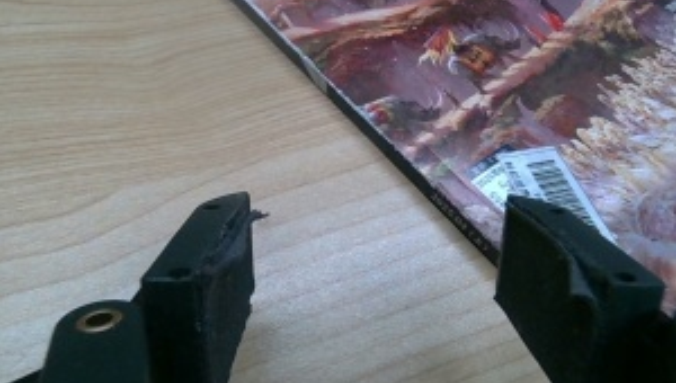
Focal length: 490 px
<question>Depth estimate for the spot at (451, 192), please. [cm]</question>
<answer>13.6 centimetres</answer>
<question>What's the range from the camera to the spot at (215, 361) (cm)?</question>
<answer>7.2 centimetres</answer>
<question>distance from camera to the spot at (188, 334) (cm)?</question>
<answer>6.8 centimetres</answer>
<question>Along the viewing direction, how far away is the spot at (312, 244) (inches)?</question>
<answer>5.0 inches</answer>
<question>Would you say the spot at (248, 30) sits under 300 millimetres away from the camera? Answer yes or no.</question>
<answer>yes</answer>
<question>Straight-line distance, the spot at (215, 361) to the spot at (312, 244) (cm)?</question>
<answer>5.8 centimetres</answer>
